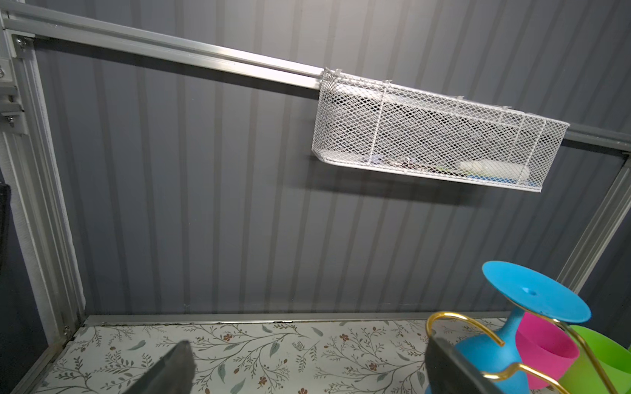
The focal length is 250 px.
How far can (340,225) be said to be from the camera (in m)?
0.54

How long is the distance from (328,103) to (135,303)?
1.755 feet

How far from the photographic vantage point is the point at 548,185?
1.983ft

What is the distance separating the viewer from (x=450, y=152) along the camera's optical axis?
1.361ft

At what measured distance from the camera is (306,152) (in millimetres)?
473

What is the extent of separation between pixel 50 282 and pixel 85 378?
0.17m

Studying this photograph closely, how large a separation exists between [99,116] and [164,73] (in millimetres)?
120

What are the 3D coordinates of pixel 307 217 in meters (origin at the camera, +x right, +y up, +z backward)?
(-0.016, -0.041, -0.519)

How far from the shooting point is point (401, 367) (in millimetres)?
484

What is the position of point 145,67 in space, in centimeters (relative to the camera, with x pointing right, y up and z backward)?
(-25.7, 18.1, -38.5)

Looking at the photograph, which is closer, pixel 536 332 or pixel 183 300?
pixel 536 332

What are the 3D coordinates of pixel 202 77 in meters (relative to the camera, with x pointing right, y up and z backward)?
(-0.178, 0.174, -0.403)

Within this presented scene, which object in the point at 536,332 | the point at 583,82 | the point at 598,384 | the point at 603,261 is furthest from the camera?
the point at 603,261

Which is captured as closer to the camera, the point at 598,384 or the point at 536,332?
the point at 598,384

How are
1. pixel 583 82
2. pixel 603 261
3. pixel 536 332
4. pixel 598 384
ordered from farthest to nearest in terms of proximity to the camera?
pixel 603 261
pixel 583 82
pixel 536 332
pixel 598 384

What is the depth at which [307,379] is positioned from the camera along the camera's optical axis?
0.43 metres

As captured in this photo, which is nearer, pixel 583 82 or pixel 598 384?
pixel 598 384

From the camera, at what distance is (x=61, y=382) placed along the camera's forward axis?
36.4 centimetres

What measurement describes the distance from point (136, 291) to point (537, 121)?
0.76 metres

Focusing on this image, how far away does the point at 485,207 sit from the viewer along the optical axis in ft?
1.94

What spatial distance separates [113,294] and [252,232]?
30.4cm

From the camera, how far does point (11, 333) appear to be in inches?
14.84

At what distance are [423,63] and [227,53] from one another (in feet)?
1.08
